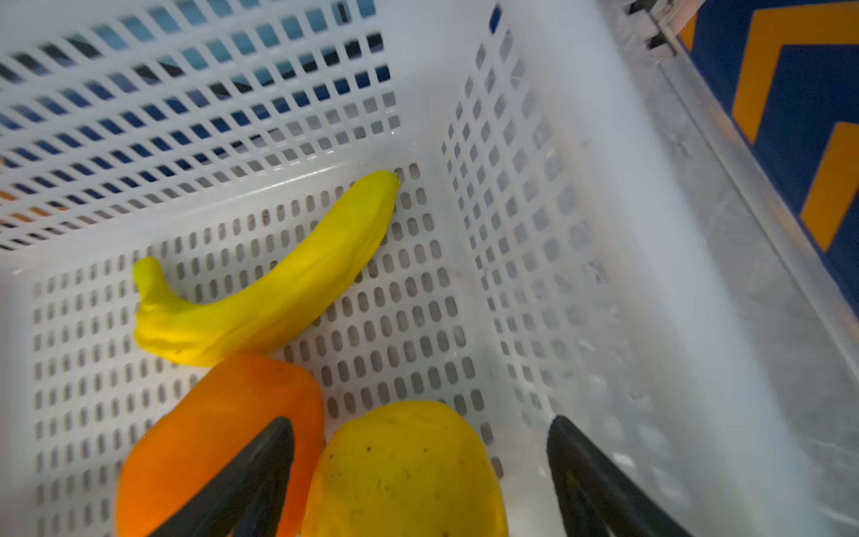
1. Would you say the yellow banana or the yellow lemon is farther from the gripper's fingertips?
yellow banana
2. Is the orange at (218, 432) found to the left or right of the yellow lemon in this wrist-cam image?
left
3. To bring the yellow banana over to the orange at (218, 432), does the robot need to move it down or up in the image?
down
